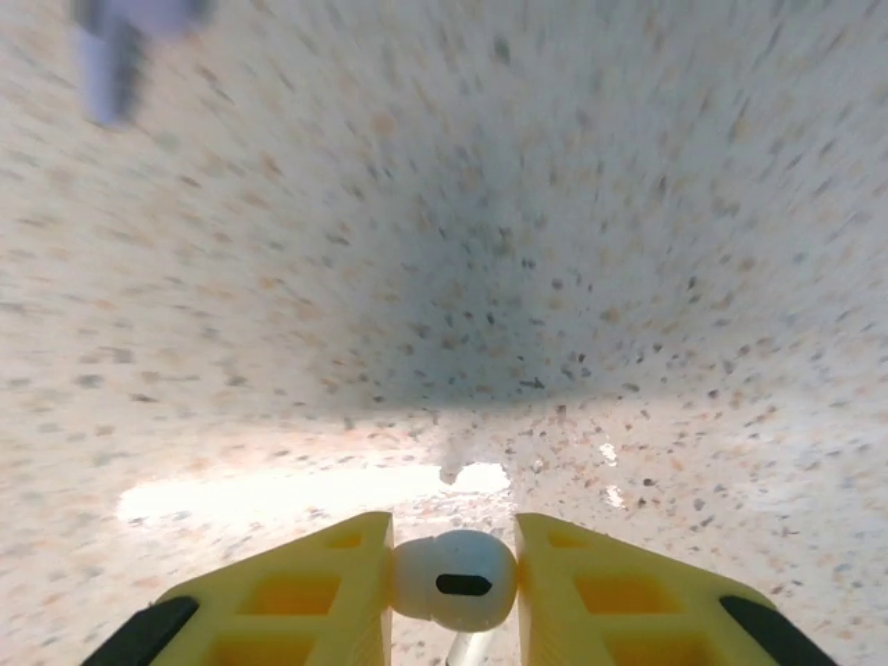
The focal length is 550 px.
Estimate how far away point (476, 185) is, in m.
0.110
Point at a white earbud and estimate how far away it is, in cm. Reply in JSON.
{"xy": [454, 576], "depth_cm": 8.5}
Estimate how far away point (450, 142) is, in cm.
10.8
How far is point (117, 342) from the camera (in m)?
0.115
